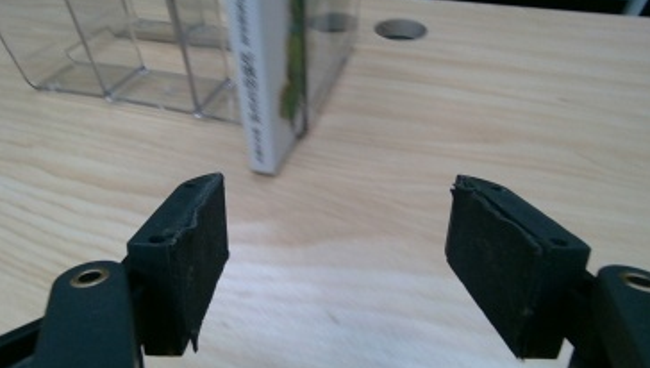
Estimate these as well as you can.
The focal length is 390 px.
The book at pixel 270,74 — depth? Roughly is fine.
Answer:
19 centimeters
The rack at pixel 109,49 — depth? Roughly is fine.
Answer:
27 centimeters
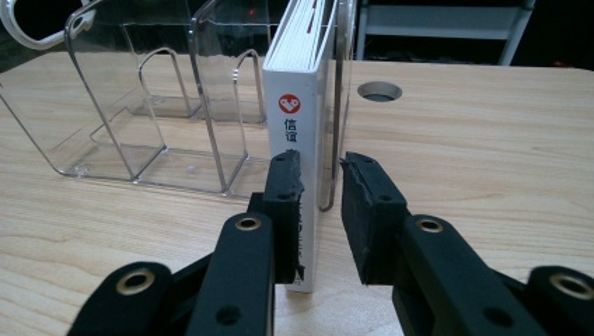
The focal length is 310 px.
Point 384,79 — depth? Roughly is fine.
Answer:
37 centimeters
Point 521,24 — depth? Roughly is fine.
Answer:
145 centimeters
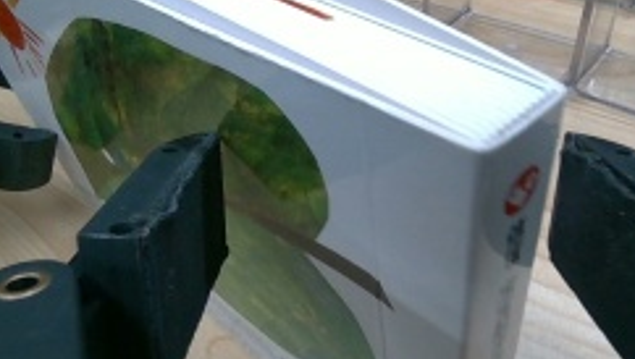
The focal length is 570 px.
Point 596,100 — depth? Roughly is fine.
Answer:
26 centimeters
Point 581,331 — depth? Roughly is fine.
Answer:
18 centimeters
